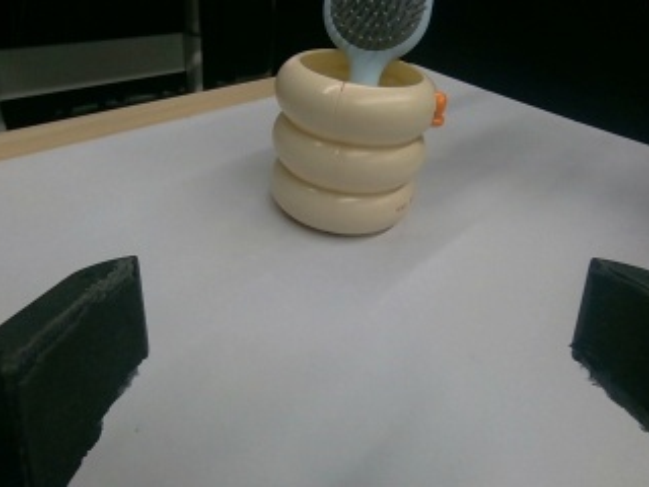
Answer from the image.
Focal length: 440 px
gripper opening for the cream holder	10 cm.
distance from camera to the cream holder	26 cm.
